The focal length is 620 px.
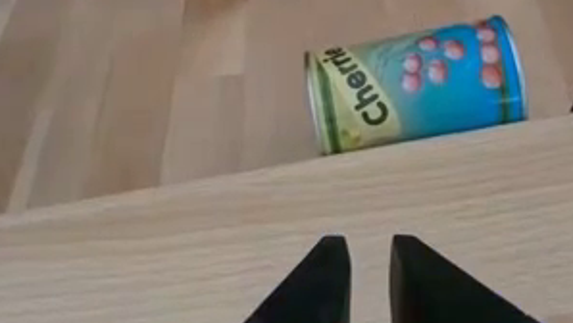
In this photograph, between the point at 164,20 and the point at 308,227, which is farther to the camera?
the point at 164,20

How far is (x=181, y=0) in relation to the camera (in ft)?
1.481

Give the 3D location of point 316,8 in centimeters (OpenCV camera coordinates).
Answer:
(2.0, -10.3, 41.9)

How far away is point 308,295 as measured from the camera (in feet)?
0.265

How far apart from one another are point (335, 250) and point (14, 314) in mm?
226

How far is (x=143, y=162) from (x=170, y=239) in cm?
9.8

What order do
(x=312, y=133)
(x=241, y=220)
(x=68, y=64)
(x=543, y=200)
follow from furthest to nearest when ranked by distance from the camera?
(x=68, y=64)
(x=312, y=133)
(x=241, y=220)
(x=543, y=200)

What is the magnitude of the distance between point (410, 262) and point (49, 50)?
1.344 feet

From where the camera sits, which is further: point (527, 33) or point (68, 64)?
point (68, 64)

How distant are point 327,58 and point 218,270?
113mm

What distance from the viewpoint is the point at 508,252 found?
249 millimetres

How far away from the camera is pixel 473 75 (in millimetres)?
283

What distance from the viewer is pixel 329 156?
0.963 feet

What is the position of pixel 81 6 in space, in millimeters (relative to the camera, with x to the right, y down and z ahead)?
(-153, -116, 469)

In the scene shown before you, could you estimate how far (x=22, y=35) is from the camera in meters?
0.462

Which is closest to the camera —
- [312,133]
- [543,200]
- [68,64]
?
[543,200]

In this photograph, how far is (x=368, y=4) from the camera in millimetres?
412

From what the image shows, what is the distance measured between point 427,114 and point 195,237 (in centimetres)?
12.0

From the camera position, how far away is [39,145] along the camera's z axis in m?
0.395

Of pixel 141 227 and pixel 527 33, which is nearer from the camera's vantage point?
pixel 141 227

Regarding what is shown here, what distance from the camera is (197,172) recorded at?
360 mm

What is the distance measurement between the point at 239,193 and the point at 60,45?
0.231m

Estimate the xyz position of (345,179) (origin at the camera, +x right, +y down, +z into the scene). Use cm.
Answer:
(2.7, 0.8, 28.5)
